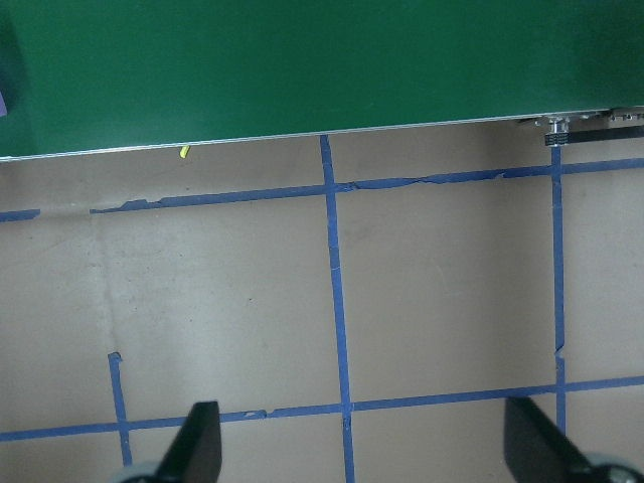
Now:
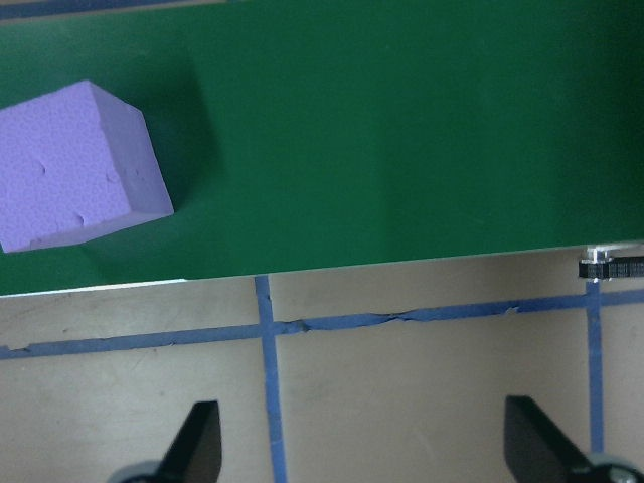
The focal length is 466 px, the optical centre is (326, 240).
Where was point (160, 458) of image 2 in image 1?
[253, 280]
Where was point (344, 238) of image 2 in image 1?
[393, 105]
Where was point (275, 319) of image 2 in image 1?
[335, 181]
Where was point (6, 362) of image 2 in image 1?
[145, 211]
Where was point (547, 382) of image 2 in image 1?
[524, 228]
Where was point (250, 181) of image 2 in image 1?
[334, 67]
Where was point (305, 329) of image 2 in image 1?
[356, 188]
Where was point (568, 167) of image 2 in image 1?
[536, 60]
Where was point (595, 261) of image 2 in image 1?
[555, 132]
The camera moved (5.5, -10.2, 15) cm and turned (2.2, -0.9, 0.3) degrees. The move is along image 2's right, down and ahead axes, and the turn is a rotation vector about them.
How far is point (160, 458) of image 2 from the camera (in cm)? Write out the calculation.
Match in image 1: (253, 280)
Lens distortion: small
Without the rotation = (253, 280) rotated by (-2.2, 0.9, -0.3) degrees = (260, 298)
Shift in y = 298 - 458 = -160 px
Pixels from centre = 298 - 240 = 58 px
Depth = (focal length · move down - pixels from centre · move ahead) / shift = (466 · (-10.2) - 58 · 15) / (-160) = (-4753.2 - 870) / (-160) = -5623.2 / (-160) = 35.1 cm
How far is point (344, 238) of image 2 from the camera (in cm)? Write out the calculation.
Match in image 1: (393, 105)
Lens distortion: small
Without the rotation = (393, 105) rotated by (-2.2, 0.9, -0.3) degrees = (399, 124)
Shift in y = 124 - 238 = -114 px
Pixels from centre = 124 - 240 = -116 px
Depth = (focal length · move down - pixels from centre · move ahead) / shift = (466 · (-10.2) - (-116) · 15) / (-114) = (-4753.2 - (-1740)) / (-114) = -3013.2 / (-114) = 26.4 cm
